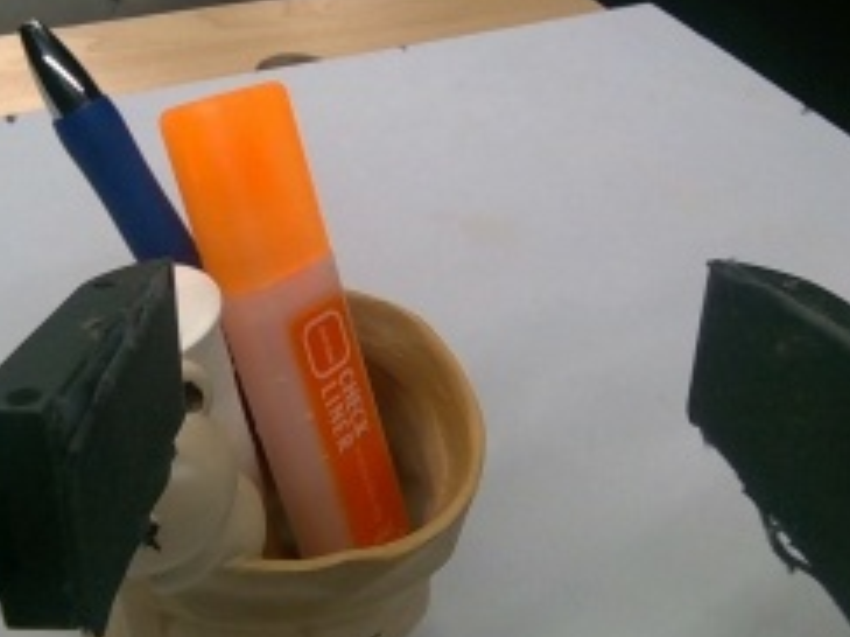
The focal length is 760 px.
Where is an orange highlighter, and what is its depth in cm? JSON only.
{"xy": [274, 281], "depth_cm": 14.3}
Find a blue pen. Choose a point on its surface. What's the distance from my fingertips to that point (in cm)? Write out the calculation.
Where the fingertips would meet: at (424, 347), depth ≈ 11.4 cm
Blue pen: at (117, 176), depth ≈ 13.7 cm
Ahead = object depth − fingertip depth = 13.7 − 11.4 = 2.3 cm
Right of the fingertips ≈ -5.4 cm
Down from the fingertips ≈ -2.9 cm
Total distance = √(ahead² + right² + down²) = √(2.3² + (-5.4)² + (-2.9)²) = 6.5 cm
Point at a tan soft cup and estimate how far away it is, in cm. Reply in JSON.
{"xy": [320, 614], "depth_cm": 13.6}
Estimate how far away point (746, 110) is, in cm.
41.4
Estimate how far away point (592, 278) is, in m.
0.303
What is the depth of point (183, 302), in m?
0.133
